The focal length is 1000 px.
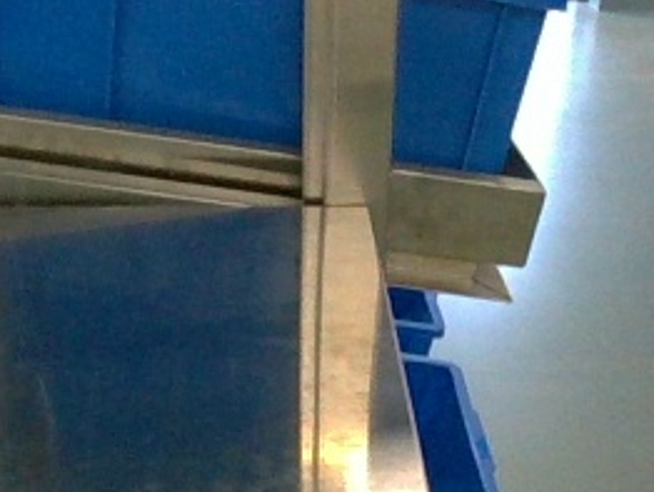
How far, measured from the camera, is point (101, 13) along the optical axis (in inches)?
31.56

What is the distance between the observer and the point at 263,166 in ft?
2.624

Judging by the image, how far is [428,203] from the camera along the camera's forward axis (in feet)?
2.717

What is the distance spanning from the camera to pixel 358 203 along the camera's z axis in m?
0.765

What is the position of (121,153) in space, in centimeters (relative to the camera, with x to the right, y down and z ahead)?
(-16.2, -7.1, 79.2)

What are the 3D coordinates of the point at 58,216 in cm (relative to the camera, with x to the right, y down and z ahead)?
(-19.8, -2.1, 73.9)

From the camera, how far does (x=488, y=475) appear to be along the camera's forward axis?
1136 mm

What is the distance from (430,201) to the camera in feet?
2.718

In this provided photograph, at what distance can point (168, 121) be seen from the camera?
0.836 metres

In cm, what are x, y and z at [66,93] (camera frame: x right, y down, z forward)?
(-21.3, -12.3, 82.8)

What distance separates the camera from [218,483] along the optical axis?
0.450 metres

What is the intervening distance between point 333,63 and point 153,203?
17.7cm

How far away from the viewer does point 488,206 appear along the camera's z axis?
2.723 ft
